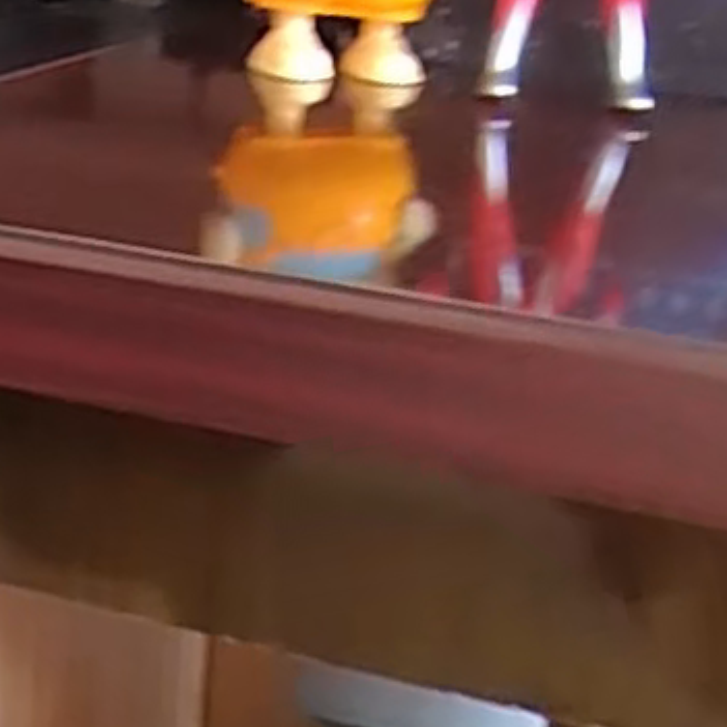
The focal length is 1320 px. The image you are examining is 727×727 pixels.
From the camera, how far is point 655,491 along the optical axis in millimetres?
270

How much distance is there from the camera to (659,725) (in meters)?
0.33

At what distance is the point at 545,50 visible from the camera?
0.62m

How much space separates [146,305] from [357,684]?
26.53 inches

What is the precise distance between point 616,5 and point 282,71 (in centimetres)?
13.4

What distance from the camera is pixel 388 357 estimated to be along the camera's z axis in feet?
0.89

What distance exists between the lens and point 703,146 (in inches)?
23.49

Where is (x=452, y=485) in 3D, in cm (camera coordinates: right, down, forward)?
(2.2, 3.0, 33.5)

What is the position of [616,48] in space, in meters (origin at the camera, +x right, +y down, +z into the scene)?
(0.098, -0.123, 0.519)

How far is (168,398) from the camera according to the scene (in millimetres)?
289

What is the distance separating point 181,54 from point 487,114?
36.0cm

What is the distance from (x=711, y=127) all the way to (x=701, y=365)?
35.9 cm

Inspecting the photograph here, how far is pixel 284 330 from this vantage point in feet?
0.90

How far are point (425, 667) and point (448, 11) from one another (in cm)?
36.0

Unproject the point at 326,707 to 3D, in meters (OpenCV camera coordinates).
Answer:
(-0.027, 0.235, 0.920)

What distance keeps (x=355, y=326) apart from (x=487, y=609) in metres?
0.10

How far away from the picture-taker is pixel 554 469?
0.902 ft

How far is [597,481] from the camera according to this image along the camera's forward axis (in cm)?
27.3
